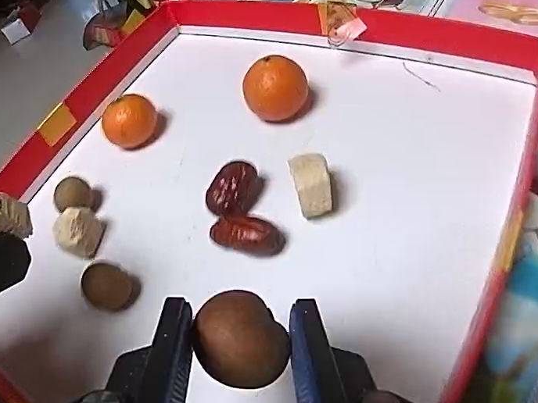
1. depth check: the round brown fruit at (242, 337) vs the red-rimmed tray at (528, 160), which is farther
The red-rimmed tray.
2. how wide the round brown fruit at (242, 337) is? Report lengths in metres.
About 0.022 meters.
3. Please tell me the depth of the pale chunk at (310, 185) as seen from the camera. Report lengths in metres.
About 0.188 meters.
